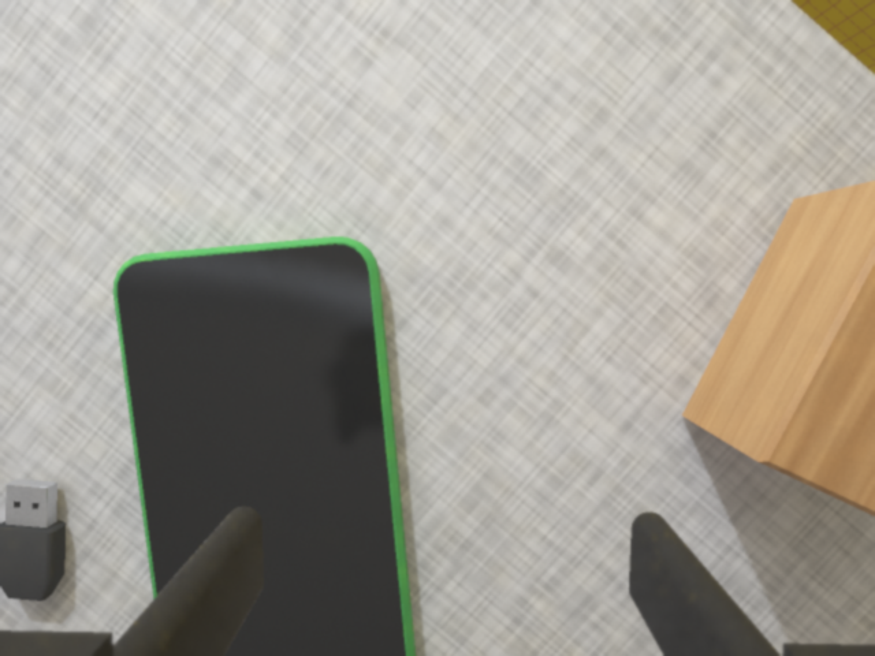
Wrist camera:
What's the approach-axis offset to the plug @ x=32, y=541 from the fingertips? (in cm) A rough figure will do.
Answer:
5
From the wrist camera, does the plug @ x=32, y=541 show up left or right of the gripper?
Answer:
left
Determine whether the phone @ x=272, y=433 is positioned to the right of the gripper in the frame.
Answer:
No
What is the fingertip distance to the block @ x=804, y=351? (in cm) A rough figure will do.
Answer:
9
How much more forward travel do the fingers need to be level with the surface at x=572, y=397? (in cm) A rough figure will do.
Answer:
6
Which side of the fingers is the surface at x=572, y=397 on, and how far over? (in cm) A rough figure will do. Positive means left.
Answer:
-4
